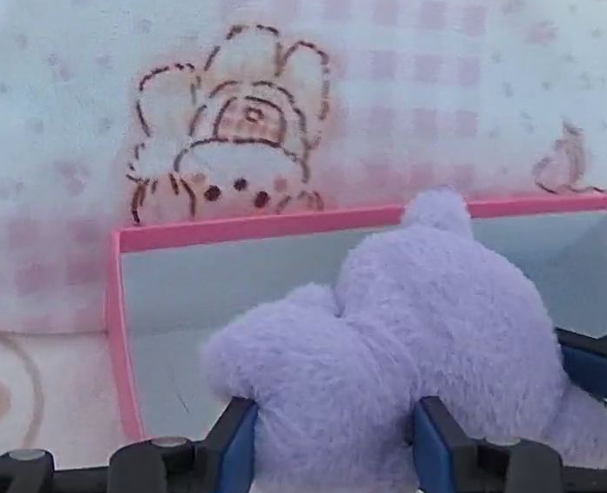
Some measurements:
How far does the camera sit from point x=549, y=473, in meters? Maybe 0.088 meters.
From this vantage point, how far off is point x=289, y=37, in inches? I'd say 11.7 inches.
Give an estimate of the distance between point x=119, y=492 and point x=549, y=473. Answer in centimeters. 6.3 centimeters
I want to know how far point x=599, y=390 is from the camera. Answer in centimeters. Roughly 17.2 centimeters from the viewpoint.
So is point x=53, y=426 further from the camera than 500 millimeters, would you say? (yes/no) No.
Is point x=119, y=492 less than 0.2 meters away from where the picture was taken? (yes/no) Yes.
